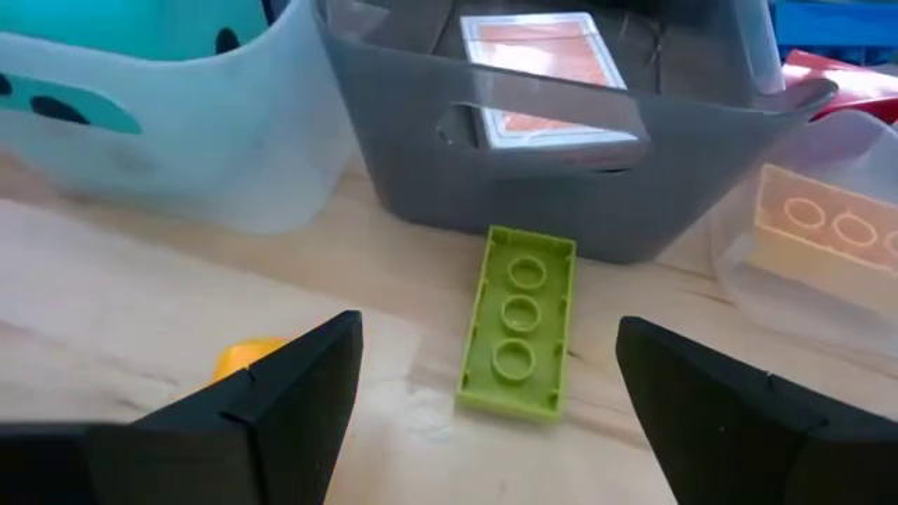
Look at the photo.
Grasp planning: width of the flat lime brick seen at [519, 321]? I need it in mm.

32

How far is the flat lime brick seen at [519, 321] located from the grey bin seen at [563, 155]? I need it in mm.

57

